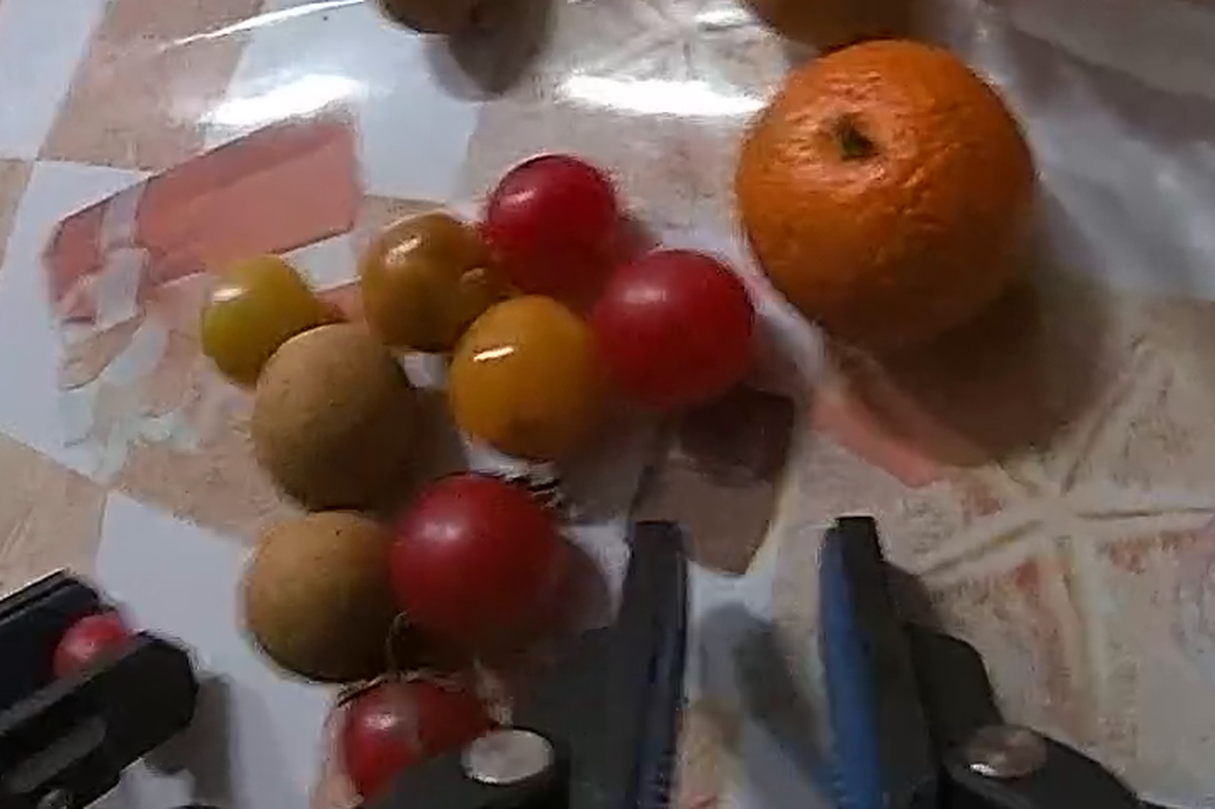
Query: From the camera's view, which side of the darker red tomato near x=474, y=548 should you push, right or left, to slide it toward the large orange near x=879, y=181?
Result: left
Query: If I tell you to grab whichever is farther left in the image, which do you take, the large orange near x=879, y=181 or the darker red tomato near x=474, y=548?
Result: the darker red tomato
